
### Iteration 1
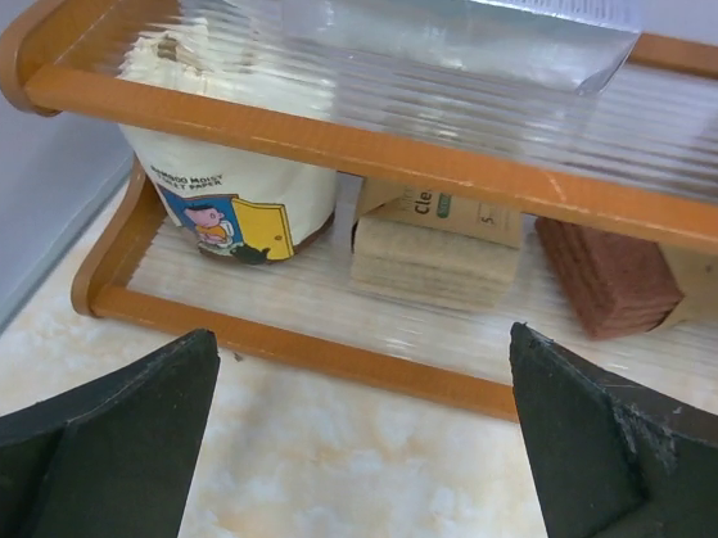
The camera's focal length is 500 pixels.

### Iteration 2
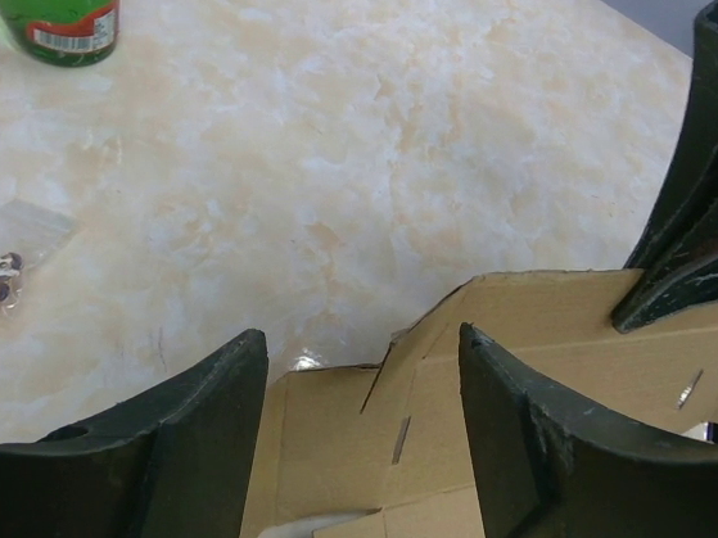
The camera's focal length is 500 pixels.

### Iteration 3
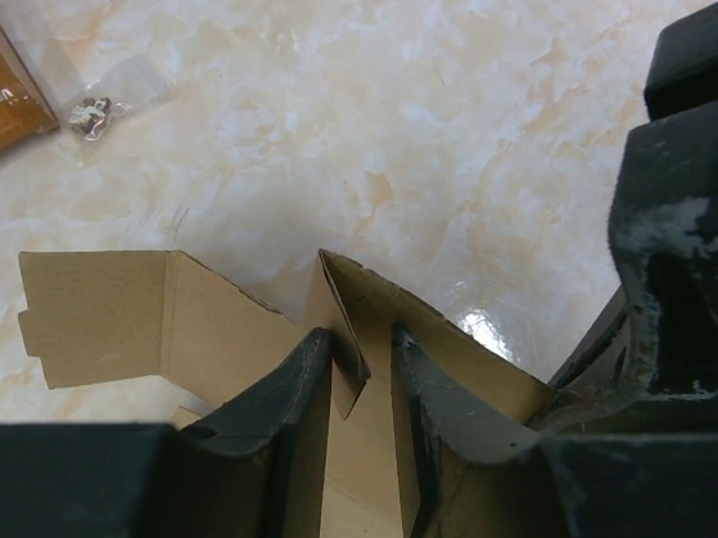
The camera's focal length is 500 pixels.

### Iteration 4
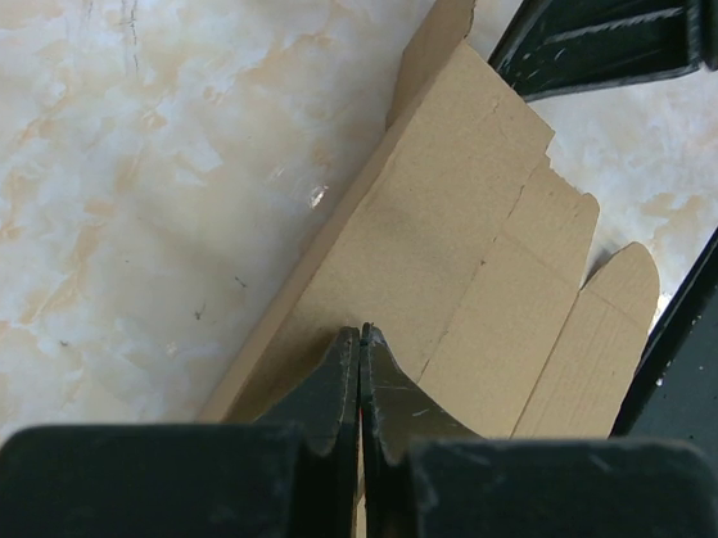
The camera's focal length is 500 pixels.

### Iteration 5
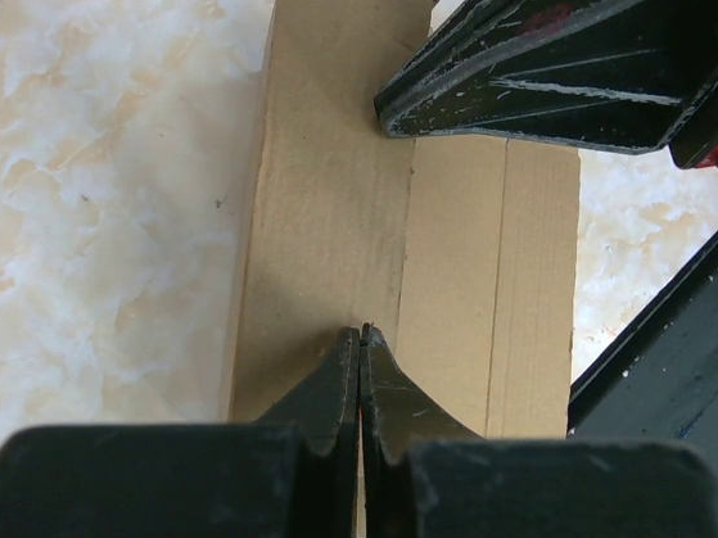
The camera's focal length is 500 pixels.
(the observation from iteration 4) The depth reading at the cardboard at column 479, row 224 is 17.2 cm.
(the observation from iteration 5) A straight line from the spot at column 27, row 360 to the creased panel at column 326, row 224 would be 14.1 cm long.
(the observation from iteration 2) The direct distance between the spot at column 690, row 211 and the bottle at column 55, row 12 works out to 31.3 cm.
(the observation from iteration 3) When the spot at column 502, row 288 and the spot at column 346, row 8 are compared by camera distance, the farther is the spot at column 346, row 8.
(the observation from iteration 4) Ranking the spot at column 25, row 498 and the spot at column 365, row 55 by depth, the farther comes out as the spot at column 365, row 55.
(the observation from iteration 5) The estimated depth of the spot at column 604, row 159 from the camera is 31.4 cm.
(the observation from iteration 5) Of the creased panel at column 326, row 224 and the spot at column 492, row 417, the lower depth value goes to the creased panel at column 326, row 224.
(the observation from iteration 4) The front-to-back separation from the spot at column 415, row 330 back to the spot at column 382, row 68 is 10.4 cm.
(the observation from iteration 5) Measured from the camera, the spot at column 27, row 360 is 19.7 cm away.
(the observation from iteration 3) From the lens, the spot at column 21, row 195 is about 27.7 cm away.
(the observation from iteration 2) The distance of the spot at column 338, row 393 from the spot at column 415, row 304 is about 12.7 cm.
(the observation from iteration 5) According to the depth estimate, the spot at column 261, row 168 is 14.4 cm from the camera.
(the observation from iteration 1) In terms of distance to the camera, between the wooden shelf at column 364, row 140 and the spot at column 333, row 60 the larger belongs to the spot at column 333, row 60.
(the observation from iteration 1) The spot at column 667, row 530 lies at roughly 7.0 cm from the camera.
